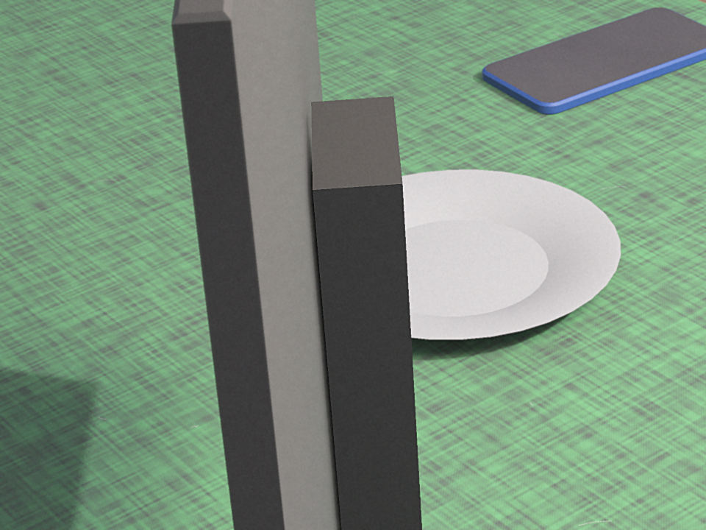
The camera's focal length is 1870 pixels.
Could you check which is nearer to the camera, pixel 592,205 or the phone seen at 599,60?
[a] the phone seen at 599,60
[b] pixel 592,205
b

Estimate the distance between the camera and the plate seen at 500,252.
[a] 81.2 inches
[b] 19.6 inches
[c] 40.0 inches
c

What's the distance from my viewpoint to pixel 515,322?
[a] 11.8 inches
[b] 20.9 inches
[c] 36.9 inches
c

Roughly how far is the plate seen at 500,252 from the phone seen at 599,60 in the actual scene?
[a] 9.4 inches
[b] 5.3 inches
a

